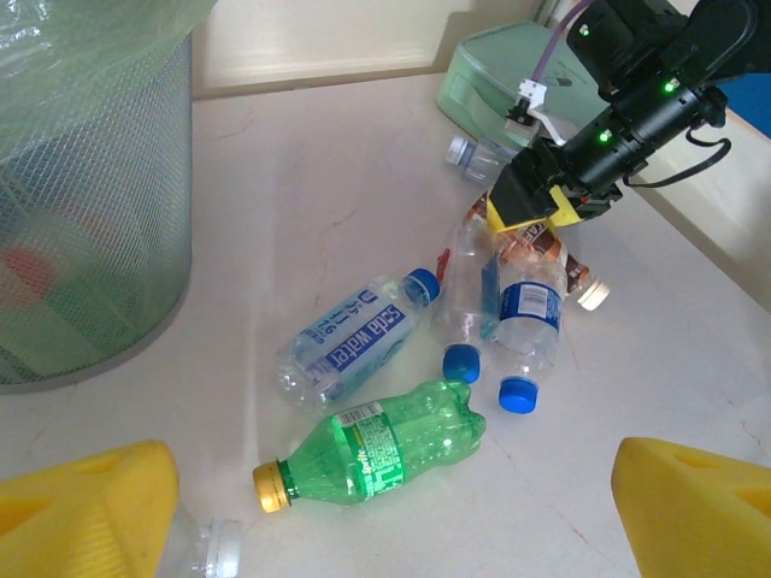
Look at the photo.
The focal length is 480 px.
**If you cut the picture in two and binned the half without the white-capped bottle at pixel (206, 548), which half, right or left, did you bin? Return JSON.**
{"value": "right"}

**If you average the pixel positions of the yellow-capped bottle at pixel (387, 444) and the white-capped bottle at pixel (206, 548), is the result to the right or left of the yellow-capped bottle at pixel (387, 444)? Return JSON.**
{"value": "left"}

